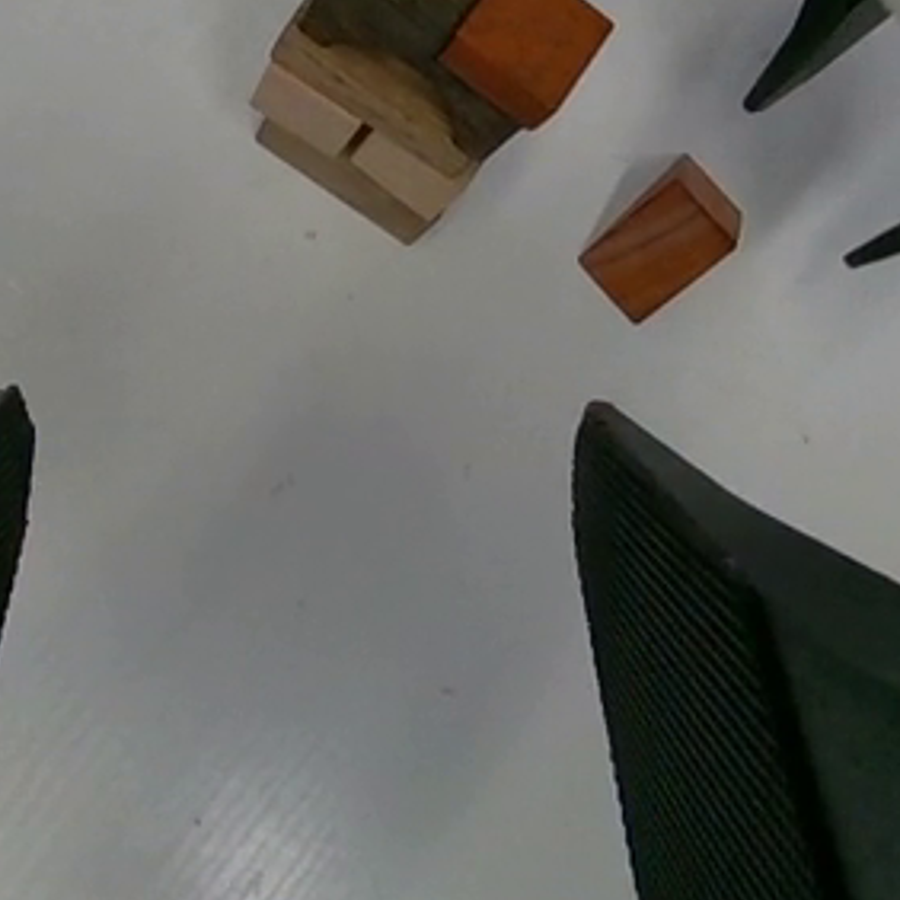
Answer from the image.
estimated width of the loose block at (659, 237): 0.032 m
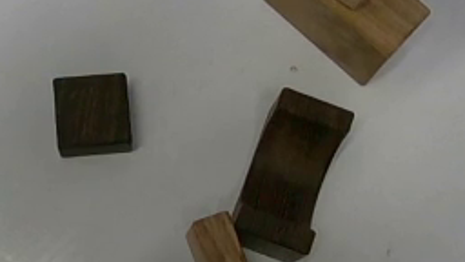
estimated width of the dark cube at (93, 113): 0.030 m
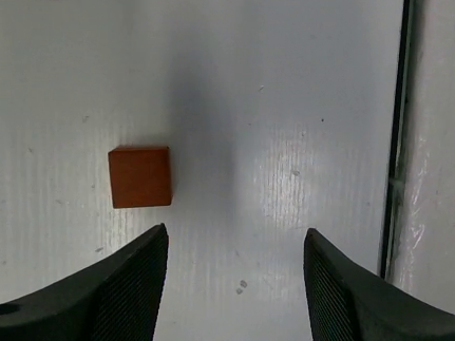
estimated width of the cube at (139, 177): 0.031 m
